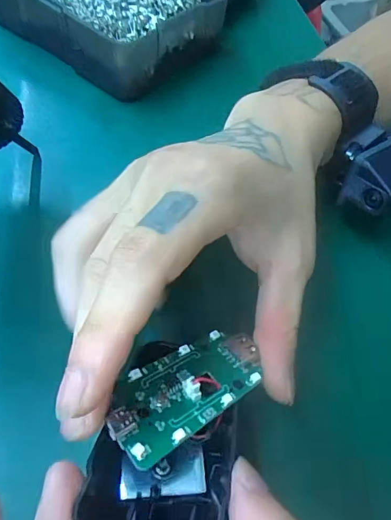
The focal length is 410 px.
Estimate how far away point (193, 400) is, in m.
0.15
